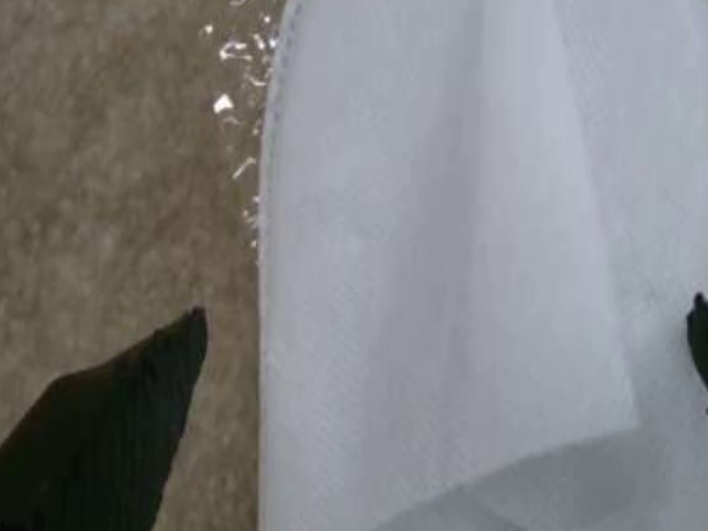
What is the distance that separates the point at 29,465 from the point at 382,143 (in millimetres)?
98

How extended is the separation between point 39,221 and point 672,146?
177mm

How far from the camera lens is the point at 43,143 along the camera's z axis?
19.4 centimetres

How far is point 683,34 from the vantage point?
13.7 cm

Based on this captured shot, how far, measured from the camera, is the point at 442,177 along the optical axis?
143mm

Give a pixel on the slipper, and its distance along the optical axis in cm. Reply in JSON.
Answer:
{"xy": [494, 294], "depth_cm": 13.1}

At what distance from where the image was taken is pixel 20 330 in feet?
0.590

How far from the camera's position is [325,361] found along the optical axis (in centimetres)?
14.3

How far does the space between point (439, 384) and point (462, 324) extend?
0.011m

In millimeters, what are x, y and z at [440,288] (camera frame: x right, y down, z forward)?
(21, 4, 137)

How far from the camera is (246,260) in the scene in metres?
0.164

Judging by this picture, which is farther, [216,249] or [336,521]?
[216,249]

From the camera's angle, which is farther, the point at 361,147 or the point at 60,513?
the point at 361,147

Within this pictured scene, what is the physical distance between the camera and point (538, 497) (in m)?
0.122

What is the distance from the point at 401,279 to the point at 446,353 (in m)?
0.018

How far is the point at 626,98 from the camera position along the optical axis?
137 millimetres

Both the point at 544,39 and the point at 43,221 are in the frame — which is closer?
the point at 544,39

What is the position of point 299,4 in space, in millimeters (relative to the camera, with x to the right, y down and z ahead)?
(-15, -54, 171)
